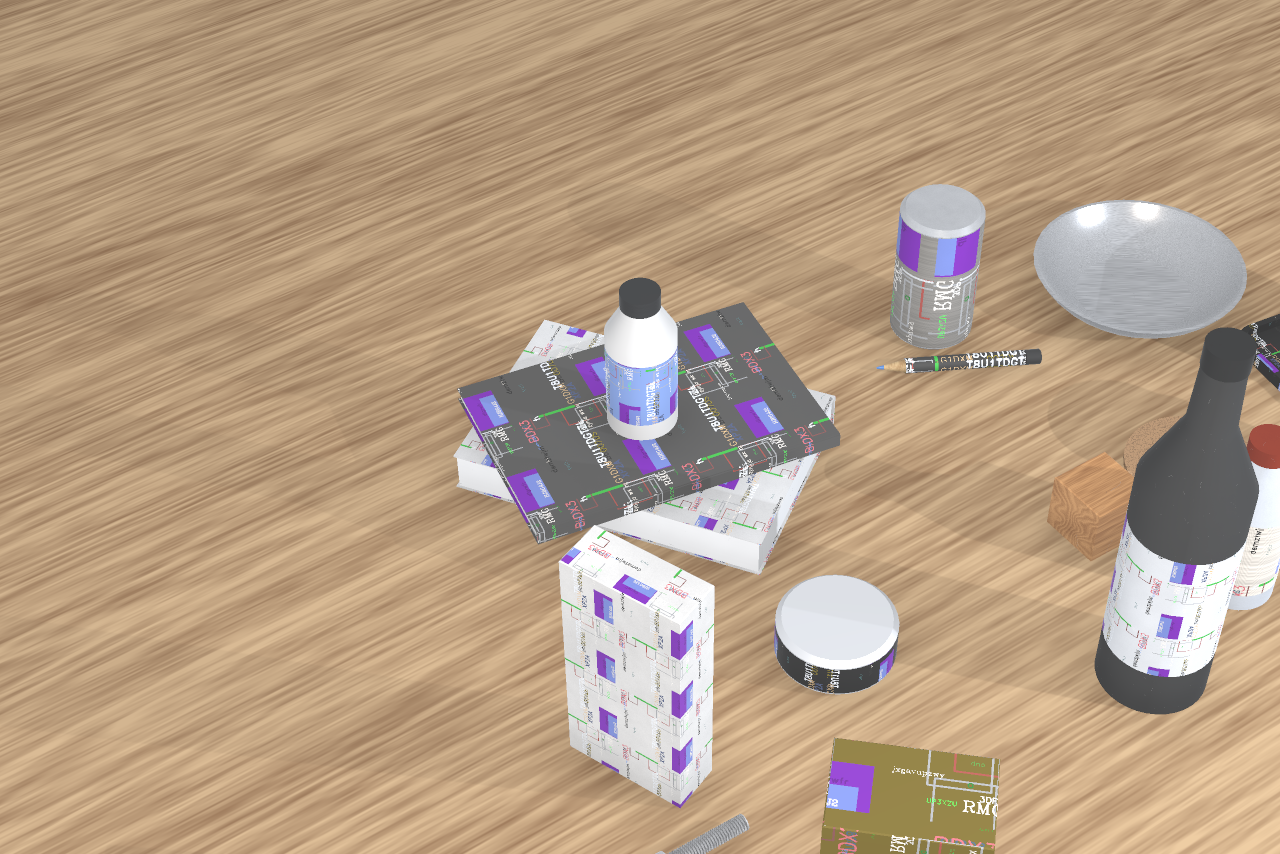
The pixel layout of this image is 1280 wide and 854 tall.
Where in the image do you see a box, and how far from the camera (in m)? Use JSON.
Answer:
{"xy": [638, 664], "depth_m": 1.271}

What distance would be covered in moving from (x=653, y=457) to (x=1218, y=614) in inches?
16.45

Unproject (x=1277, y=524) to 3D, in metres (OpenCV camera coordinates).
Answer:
(0.432, 0.066, 1.400)

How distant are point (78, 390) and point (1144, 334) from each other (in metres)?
0.844

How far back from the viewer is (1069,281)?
1709 mm

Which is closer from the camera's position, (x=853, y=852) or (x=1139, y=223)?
(x=853, y=852)

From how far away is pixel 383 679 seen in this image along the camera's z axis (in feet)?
4.681

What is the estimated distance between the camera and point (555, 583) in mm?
1488

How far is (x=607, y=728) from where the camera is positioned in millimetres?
1339

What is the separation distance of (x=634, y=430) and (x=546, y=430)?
0.067 m

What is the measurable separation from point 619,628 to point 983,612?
326 mm

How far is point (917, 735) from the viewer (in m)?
1.385

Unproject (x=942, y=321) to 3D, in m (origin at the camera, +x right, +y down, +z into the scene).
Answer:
(0.240, -0.084, 1.636)

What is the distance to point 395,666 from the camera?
143.5cm

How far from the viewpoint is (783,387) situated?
1.568 meters

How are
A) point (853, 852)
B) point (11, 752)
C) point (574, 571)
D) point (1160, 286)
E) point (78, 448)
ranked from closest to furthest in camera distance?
point (853, 852) < point (574, 571) < point (11, 752) < point (78, 448) < point (1160, 286)

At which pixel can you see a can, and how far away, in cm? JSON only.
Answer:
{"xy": [836, 634], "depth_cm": 140.4}

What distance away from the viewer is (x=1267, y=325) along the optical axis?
1.665 metres

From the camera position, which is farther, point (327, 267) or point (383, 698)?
point (327, 267)
